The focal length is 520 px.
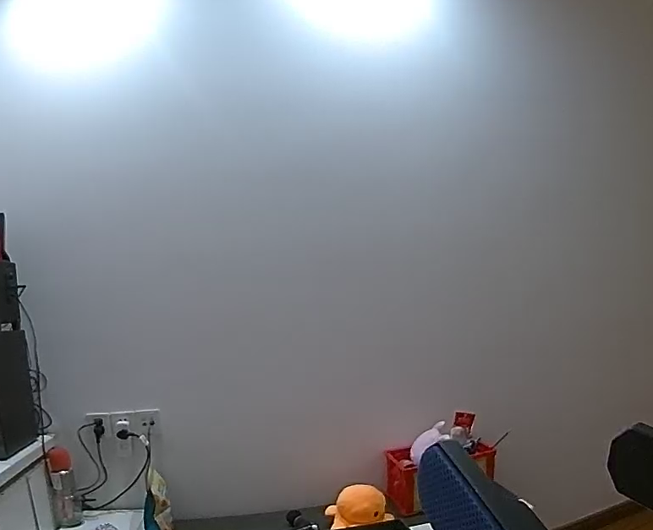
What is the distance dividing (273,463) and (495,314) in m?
0.932

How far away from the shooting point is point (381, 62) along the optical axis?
1845 mm

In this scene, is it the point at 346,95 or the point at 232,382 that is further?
the point at 346,95

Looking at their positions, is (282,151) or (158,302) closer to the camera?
(158,302)

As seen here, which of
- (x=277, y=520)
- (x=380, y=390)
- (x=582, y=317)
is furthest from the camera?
(x=582, y=317)

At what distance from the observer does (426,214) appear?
5.926 ft

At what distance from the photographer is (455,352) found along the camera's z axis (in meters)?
1.775

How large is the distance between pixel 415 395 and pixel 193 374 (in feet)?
2.470

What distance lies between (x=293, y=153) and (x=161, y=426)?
1.006 meters

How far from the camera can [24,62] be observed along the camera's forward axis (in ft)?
5.267

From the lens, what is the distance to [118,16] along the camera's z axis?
5.545 ft

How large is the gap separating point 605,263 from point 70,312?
2.043 metres

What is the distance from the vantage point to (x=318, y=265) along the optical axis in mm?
1712

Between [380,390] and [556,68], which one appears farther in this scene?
[556,68]

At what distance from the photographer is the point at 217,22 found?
1.751 meters

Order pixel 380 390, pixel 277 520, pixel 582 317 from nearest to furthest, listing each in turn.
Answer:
pixel 277 520
pixel 380 390
pixel 582 317

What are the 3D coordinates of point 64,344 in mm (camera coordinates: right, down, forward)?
(-845, 259, 1529)

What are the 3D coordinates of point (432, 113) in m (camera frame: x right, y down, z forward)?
(0.411, -0.553, 1.858)

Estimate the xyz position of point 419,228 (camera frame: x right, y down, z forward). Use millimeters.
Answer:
(325, -126, 1795)

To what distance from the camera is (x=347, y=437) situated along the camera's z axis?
1671 millimetres

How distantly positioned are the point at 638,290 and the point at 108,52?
231.6 cm

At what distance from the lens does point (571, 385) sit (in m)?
1.857

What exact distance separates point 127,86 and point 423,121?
1.066 metres
